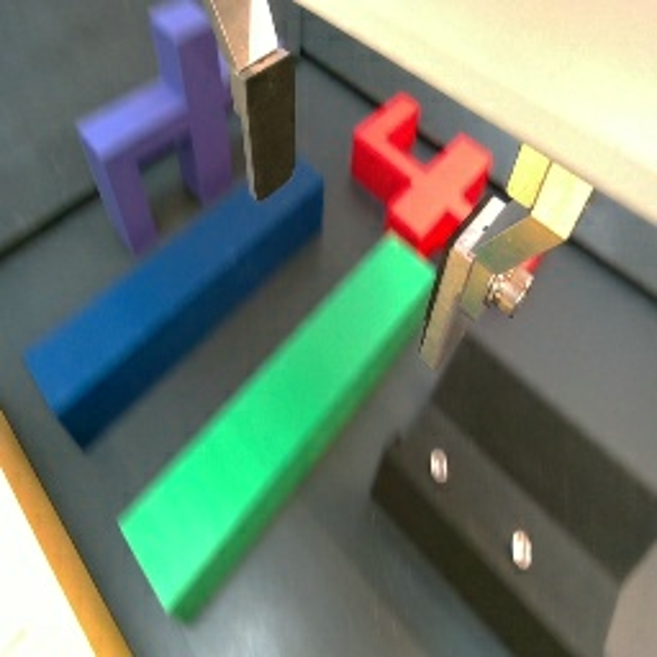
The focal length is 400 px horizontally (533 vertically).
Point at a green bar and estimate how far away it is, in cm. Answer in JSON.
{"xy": [204, 511], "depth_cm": 18.2}
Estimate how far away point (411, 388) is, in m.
0.258
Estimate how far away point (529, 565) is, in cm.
20.6
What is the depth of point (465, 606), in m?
0.202
